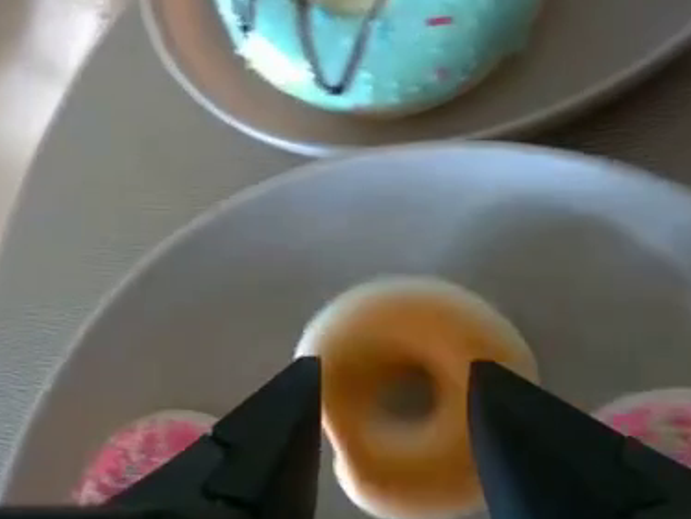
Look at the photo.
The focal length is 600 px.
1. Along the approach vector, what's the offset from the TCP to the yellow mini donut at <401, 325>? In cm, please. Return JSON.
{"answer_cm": 0.6}
